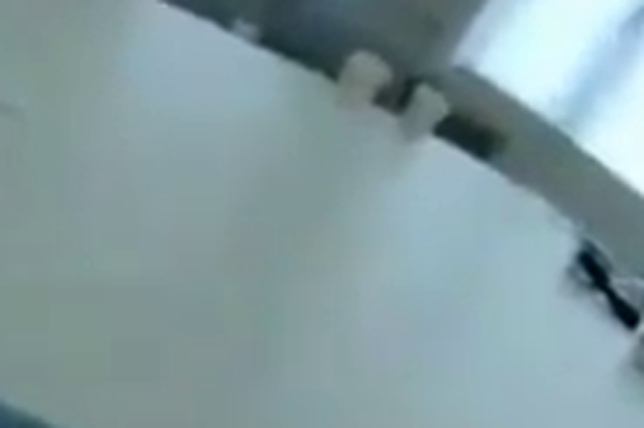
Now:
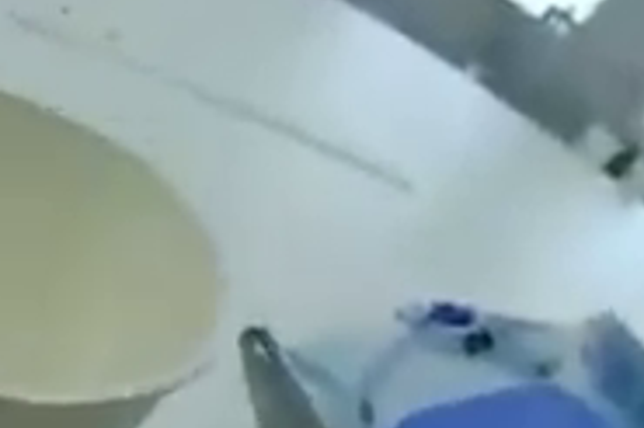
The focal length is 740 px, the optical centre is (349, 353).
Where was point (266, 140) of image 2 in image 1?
out of view
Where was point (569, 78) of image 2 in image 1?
[355, 28]
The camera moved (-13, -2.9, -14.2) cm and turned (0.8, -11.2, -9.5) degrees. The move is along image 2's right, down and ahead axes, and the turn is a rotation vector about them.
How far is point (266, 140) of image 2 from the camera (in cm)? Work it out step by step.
Match in image 1: out of view, so can't triangulate
Depth ≈ 39.7 cm
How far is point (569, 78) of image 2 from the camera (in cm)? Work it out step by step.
Match in image 1: (355, 28)
Lens distortion: too large to triangulate
Depth ≈ 233.1 cm
